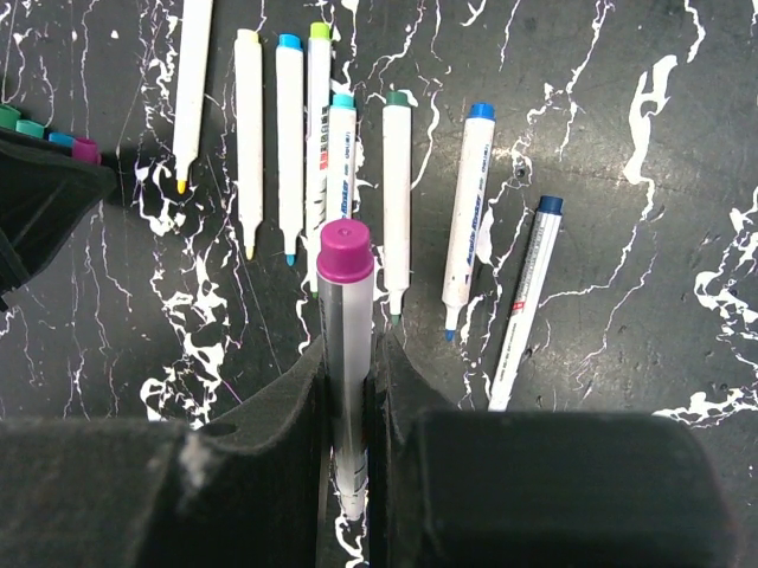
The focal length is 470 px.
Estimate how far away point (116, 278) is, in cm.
28.3
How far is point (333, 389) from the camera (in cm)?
10.7
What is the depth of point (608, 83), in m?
0.197
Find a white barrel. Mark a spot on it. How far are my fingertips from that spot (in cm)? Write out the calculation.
Where the fingertips would meet: pixel (354, 341), depth ≈ 14.9 cm
White barrel: pixel (480, 123), depth ≈ 20.4 cm
Forward = object depth - fingertip depth = 20.4 - 14.9 = 5.5 cm
Right of the fingertips ≈ 5.2 cm
Down from the fingertips ≈ -8.9 cm
Straight-line distance = √(forward² + right² + down²) = √(5.5² + 5.2² + (-8.9)²) = 11.7 cm
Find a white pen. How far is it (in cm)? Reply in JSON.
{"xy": [548, 215], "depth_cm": 20.5}
